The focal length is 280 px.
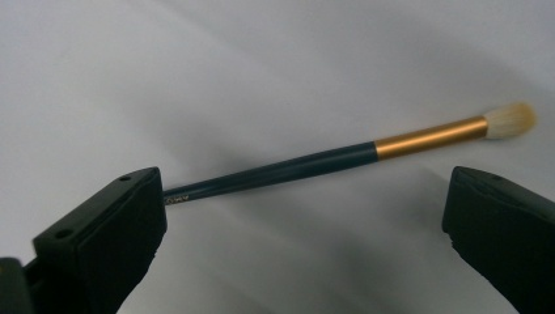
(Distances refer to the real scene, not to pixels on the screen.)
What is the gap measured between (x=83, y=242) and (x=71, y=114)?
0.09 metres

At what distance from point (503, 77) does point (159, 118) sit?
122mm

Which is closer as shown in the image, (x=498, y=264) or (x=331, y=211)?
(x=498, y=264)

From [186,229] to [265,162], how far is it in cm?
4.4

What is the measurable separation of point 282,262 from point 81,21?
12.3 centimetres

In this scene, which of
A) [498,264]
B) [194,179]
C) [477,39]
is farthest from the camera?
[194,179]

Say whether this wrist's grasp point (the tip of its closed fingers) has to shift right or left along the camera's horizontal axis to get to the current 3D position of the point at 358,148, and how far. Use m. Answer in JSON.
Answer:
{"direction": "right", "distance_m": 0.019}

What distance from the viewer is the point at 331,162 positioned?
99 mm

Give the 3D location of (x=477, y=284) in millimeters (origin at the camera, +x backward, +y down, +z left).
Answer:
(-104, 47, -74)

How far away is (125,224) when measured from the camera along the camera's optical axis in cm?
6.8

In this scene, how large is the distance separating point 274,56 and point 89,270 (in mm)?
82

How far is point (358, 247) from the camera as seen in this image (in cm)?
10.8

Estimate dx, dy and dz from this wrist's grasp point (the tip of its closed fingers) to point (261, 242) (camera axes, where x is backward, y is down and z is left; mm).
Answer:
(-2, 26, 15)

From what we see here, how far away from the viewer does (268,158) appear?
4.24 inches

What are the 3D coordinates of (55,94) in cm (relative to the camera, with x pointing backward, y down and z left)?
(-11.6, -2.6, 9.1)

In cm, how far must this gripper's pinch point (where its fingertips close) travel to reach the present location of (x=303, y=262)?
3.3

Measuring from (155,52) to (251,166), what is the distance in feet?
0.19

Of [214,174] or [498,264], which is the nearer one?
[498,264]

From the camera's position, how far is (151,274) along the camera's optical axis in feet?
0.41

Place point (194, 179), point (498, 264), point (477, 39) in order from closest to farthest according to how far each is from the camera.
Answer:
point (498, 264)
point (477, 39)
point (194, 179)

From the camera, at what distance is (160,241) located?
8.4 cm

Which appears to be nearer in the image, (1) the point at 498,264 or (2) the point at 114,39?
(1) the point at 498,264

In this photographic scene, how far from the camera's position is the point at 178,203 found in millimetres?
116

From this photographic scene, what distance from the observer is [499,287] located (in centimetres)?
6.9

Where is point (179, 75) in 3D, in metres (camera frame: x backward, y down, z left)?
(-0.107, -0.031, 0.036)

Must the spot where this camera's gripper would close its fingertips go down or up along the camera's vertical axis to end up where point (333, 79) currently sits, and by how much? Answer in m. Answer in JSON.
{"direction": "up", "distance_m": 0.036}

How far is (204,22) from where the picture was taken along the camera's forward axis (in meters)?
0.10
